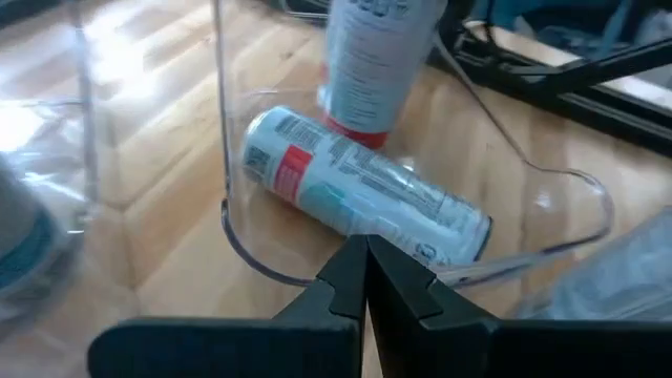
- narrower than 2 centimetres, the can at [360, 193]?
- No
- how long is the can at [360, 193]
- About 15.1 centimetres
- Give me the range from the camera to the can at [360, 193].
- About 19.5 centimetres
